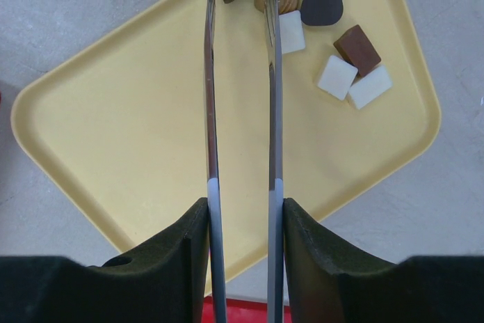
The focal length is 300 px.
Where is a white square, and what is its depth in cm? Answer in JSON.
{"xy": [339, 73], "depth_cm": 23.9}
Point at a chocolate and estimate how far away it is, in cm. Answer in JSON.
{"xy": [353, 45], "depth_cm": 23.5}
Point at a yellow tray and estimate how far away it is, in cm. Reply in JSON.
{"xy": [108, 116], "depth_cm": 22.9}
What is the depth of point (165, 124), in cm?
23.9
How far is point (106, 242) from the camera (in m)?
0.259
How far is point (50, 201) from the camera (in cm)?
24.0
